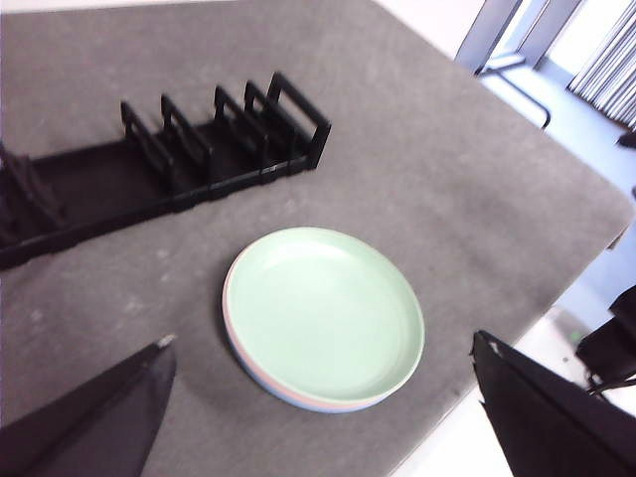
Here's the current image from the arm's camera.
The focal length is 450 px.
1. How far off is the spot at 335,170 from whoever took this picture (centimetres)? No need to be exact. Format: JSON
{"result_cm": 65}
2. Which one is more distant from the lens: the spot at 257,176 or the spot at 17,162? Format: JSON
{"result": "spot at 257,176"}
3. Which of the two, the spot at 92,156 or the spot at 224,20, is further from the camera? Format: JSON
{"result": "spot at 224,20"}
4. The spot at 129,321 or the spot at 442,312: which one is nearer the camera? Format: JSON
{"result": "spot at 129,321"}
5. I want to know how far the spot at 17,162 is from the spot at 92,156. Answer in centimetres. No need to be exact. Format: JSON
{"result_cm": 8}
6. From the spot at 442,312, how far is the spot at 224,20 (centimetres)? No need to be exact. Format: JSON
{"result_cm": 65}
